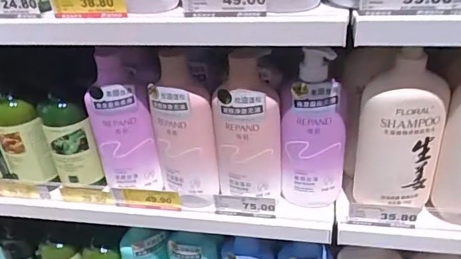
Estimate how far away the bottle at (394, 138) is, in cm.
57.4
